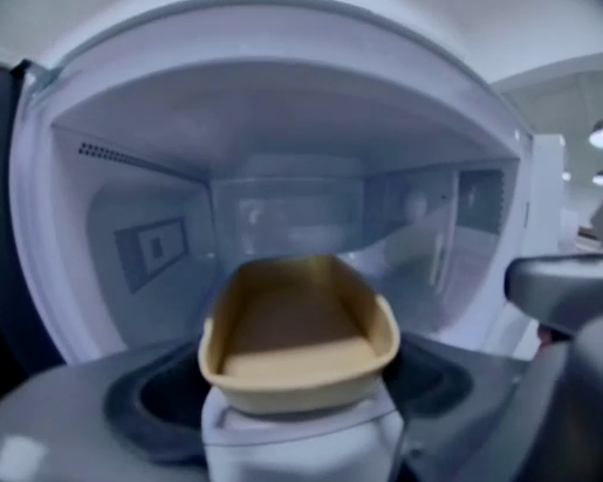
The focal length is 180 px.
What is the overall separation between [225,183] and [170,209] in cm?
11.7

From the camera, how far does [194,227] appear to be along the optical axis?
23.4 cm

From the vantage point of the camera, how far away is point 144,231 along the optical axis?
126 mm

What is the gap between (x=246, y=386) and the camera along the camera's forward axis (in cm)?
5.1

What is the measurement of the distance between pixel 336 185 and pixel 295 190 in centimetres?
7.4

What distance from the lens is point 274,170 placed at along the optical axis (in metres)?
0.247

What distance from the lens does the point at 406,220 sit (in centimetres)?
22.3

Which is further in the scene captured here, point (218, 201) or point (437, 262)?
point (218, 201)

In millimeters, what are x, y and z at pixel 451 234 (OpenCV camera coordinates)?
(160, -8, 157)

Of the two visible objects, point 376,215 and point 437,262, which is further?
point 376,215

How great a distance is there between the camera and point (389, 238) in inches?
10.23

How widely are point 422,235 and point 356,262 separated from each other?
157mm

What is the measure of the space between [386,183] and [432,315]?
0.643 feet

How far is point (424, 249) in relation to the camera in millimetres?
195

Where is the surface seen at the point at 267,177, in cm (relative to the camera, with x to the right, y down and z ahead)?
(-5.4, -10.4, 27.5)

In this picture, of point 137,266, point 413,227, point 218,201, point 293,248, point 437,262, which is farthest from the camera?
point 293,248

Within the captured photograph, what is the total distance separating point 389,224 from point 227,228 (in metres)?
0.264

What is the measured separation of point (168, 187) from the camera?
152 millimetres

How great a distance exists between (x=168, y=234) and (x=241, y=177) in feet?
0.465

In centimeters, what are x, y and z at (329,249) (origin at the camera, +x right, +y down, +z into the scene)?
(5.4, 1.7, 33.5)

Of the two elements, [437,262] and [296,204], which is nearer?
[437,262]

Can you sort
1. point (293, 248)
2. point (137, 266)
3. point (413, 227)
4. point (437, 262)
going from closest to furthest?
point (137, 266), point (437, 262), point (413, 227), point (293, 248)

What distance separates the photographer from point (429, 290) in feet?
0.607
